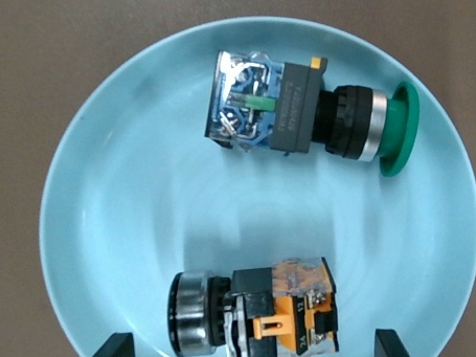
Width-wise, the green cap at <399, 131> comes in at 1.2 cm.
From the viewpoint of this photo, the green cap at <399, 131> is 15.5 cm away.
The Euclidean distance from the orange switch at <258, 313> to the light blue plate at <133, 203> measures 7.5 cm.
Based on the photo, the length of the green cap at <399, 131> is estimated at 3.6 cm.
